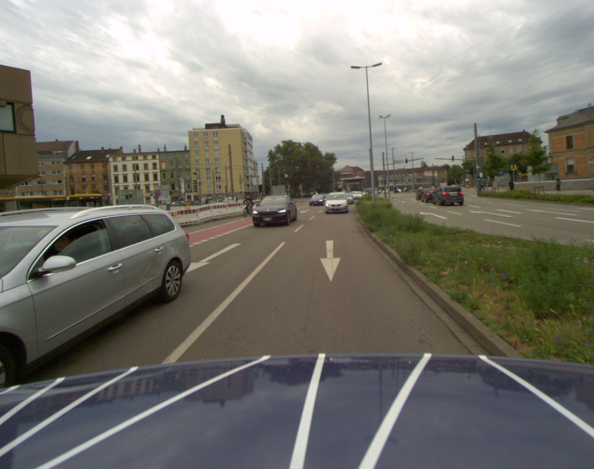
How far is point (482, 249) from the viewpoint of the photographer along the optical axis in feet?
25.2

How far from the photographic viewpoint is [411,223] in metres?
10.7

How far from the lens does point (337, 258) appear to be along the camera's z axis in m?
8.73

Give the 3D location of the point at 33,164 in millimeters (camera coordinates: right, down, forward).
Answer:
(-11518, -3134, 14538)

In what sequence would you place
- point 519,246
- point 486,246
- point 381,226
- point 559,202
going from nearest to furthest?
point 519,246 < point 486,246 < point 381,226 < point 559,202

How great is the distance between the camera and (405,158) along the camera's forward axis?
1785 inches

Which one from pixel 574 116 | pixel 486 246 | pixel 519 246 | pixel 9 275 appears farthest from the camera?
pixel 574 116

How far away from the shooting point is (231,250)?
34.1ft

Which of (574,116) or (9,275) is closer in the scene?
(9,275)

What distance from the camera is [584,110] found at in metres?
50.7

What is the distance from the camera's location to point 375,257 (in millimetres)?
8570

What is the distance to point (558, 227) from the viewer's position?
11265mm

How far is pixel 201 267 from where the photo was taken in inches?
321

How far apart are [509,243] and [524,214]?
1172cm

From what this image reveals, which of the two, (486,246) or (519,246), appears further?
(486,246)

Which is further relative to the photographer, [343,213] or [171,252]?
[343,213]

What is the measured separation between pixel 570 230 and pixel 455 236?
16.2 ft

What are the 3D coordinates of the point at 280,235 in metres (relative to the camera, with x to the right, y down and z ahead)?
(-0.64, -0.02, 13.59)

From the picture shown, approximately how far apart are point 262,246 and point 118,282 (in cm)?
732

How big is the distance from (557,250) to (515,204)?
20972 mm

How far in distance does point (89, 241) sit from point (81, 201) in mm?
40937

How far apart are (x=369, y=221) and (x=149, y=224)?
29.7 feet

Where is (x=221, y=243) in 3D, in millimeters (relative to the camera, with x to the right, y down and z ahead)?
(-2739, 288, 11945)
